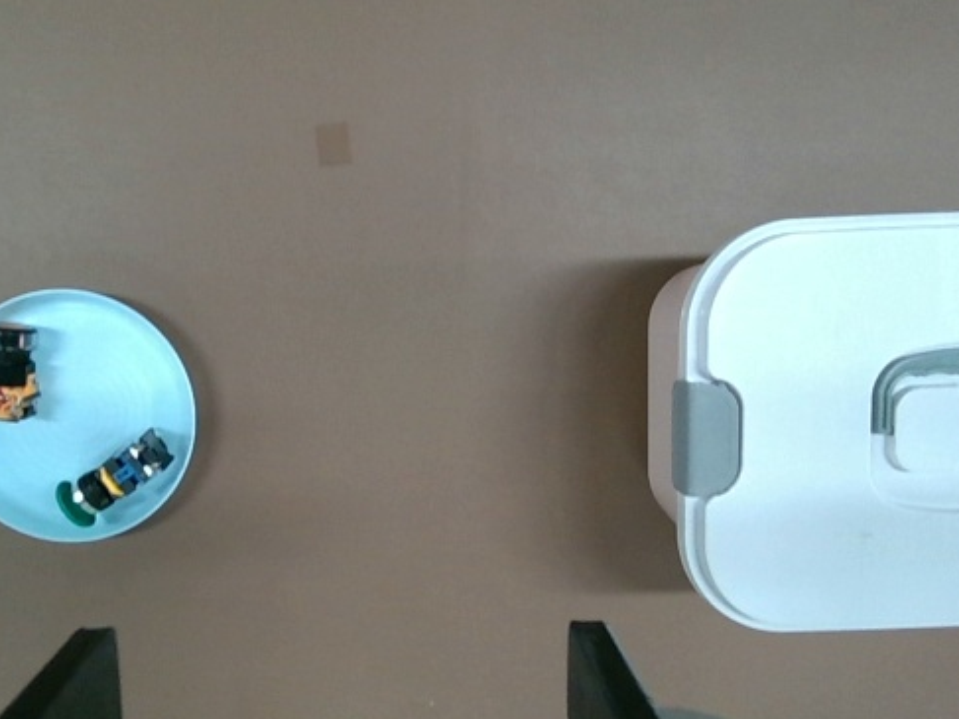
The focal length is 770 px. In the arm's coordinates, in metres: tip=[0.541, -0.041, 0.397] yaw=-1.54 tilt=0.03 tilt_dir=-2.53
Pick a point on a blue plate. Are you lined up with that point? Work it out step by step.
Blue plate: pixel (111, 379)
Where the gripper would land: (372, 374)
Gap right in the picture ≈ -0.192 m
Gap up in the picture ≈ 0.002 m
Picture right, in the arm's axes = (cos(yaw), sin(yaw)) = (cos(-1.54), sin(-1.54)) = (0.031, -1.000)
Picture up, in the arm's axes = (-sin(yaw), cos(yaw)) = (1.000, 0.031)
Move = gap right × picture right + gap up × picture up = -0.192 × (0.031, -1.000) + 0.002 × (1.000, 0.031) = (-0.004, 0.192) m
Target = tip + move = (0.541, -0.041) + (-0.004, 0.192) = (0.537, 0.151) m
Distance to move = √((-0.004)² + 0.192²) = 0.192 m
Lined up (within 0.02 m)? 0.192 ≥ 0.02, so no
